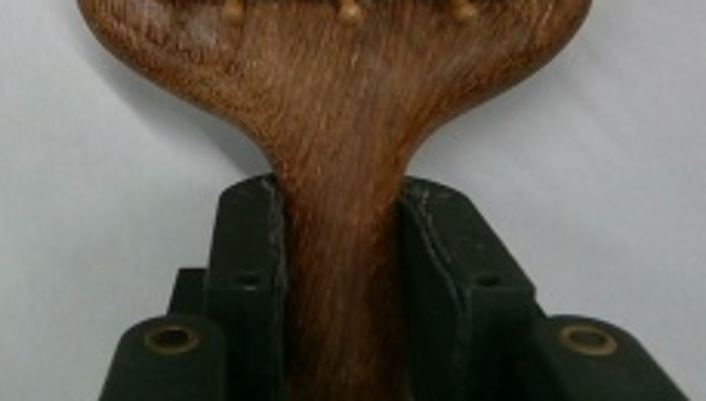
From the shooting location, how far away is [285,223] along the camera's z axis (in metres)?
0.087

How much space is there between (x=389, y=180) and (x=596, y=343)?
3.2 cm

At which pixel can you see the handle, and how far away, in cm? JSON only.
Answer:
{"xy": [343, 331], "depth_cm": 8.5}

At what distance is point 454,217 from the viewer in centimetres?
8.4

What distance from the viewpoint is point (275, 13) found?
8.7 centimetres

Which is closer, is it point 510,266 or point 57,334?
point 510,266

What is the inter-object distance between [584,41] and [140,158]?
0.081 metres

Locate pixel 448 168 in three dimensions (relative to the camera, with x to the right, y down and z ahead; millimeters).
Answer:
(16, -6, 118)

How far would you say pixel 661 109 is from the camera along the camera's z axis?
0.124 m

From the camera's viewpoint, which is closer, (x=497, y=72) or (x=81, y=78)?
(x=497, y=72)

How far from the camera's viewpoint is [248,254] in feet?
0.241

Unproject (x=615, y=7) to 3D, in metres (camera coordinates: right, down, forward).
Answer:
(0.047, -0.035, 0.126)

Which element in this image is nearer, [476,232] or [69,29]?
[476,232]

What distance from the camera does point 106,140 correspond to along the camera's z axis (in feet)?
0.363

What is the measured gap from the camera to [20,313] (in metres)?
0.105

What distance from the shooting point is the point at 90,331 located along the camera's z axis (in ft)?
0.350

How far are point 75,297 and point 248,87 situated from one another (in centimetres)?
4.9
